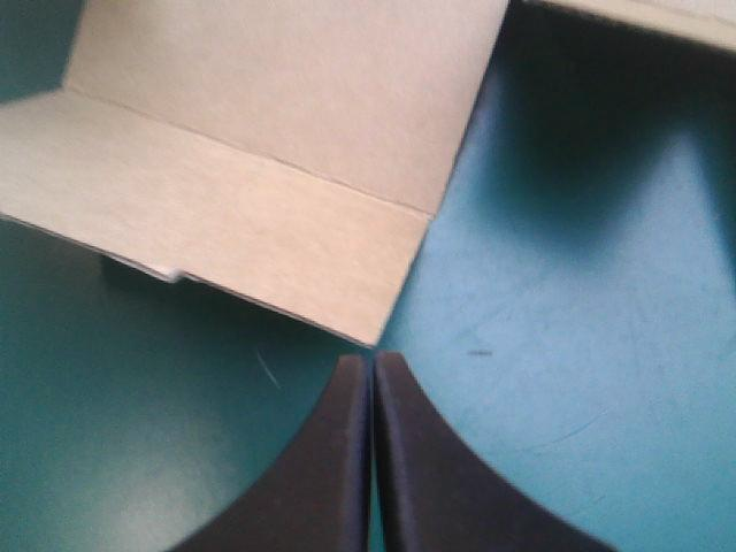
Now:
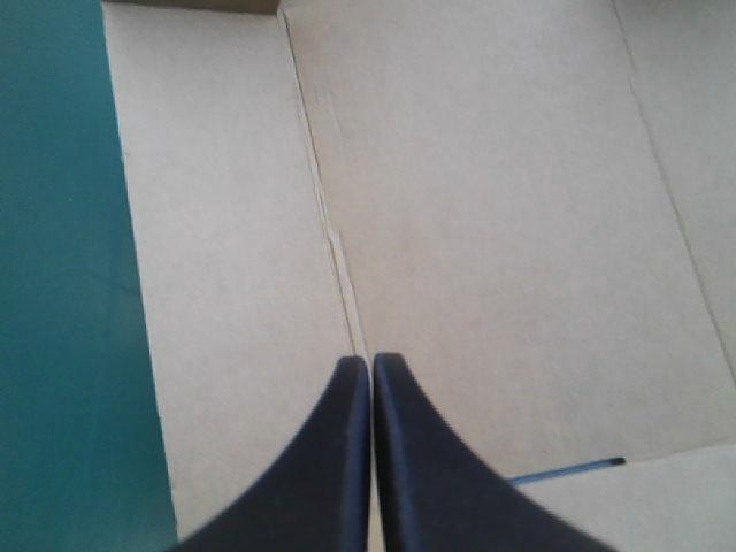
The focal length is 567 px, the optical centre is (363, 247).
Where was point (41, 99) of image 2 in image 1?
out of view
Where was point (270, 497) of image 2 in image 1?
on the gripper
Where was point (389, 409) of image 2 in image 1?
on the gripper
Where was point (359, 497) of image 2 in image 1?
on the gripper
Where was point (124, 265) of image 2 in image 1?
out of view
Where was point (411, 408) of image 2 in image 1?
on the gripper
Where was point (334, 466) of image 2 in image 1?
on the gripper
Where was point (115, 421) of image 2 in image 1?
out of view
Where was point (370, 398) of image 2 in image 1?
on the gripper
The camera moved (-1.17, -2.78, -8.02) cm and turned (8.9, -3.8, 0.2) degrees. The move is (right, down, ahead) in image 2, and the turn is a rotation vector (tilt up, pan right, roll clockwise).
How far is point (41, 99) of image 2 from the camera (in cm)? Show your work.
In image 1: out of view, so can't triangulate
Estimated depth ~ 44.4 cm
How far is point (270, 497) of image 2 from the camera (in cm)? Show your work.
In image 1: it moves with the camera, so can't triangulate
Estimated depth ~ 7.0 cm
